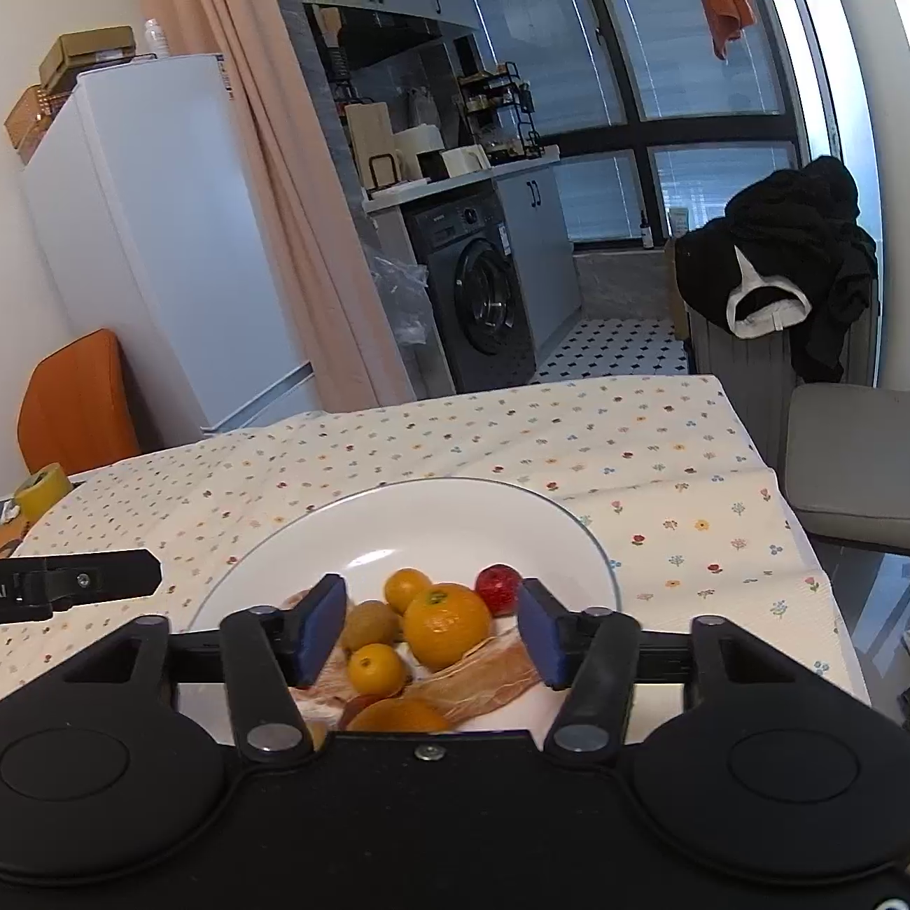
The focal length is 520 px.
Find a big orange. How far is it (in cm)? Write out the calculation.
Position in the image: (446, 624)
Edge pixels: (409, 649), (479, 596)
Size in pixels = √((479 − 409)² + (649 − 596)²) = 88 px
Real size ≈ 3.8 cm
Distance from the camera = focal length × real size / size in pixels = 520 × 3.8 / 88 = 22.5 cm
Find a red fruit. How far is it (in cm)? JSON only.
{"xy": [499, 589], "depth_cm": 23.2}
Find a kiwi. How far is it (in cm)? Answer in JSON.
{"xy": [369, 624], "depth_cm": 23.5}
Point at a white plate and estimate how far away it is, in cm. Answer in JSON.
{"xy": [568, 531], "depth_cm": 23.5}
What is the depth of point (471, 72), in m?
2.201
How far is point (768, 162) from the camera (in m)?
1.738
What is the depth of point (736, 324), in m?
0.868
